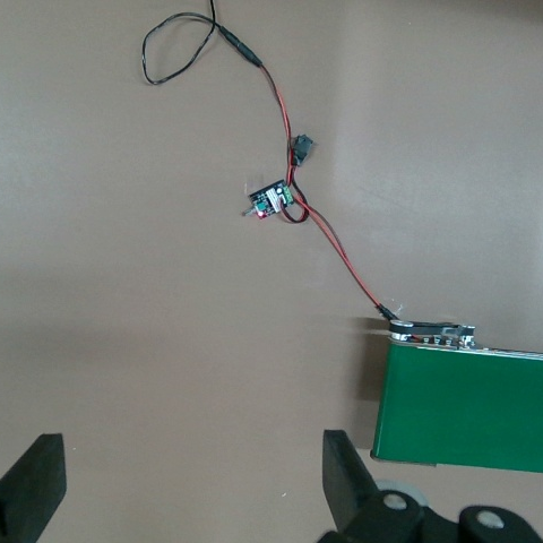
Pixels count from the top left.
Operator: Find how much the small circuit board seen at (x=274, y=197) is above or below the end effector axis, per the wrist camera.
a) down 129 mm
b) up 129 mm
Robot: b)
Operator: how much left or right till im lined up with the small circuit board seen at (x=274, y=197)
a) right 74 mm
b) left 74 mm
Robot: a)
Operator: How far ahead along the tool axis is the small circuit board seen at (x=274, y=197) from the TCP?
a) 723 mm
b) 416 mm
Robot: b)
